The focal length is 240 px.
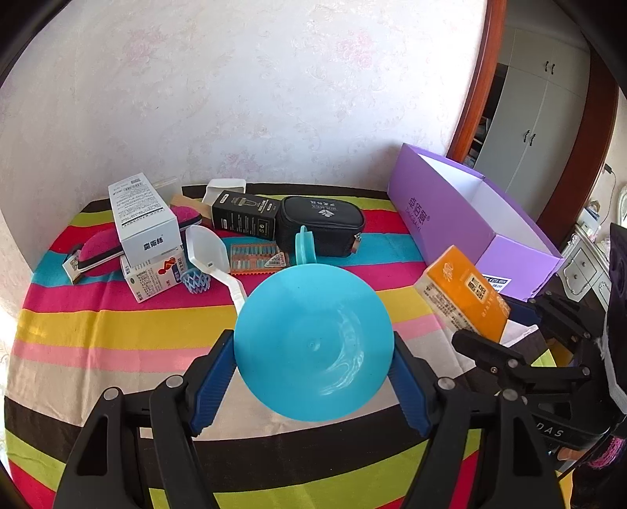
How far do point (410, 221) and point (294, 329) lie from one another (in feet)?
1.082

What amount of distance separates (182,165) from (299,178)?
0.737 feet

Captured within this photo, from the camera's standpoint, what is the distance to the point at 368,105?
350 millimetres

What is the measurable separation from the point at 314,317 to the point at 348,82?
1.328 feet

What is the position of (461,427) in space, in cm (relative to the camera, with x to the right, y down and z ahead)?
(4.4, 4.6, 4.9)

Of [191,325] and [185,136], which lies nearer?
[191,325]

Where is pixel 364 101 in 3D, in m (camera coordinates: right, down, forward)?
(0.095, -0.297, 0.344)

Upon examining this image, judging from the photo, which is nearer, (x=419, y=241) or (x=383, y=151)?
(x=419, y=241)

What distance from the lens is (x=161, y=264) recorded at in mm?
200

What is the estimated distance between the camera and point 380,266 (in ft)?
0.983

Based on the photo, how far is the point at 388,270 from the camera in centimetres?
29.8

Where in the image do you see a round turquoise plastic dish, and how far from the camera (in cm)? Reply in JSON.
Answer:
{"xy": [313, 345], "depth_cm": 9.7}

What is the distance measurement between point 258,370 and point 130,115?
1.457 feet

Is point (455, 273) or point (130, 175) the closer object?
point (455, 273)

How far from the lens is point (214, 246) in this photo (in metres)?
0.233

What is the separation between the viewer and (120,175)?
0.326m

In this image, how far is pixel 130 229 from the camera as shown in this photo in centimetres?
15.0

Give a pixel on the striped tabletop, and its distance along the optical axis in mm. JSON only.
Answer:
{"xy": [117, 325], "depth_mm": 179}

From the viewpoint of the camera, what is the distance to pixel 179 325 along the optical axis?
198mm
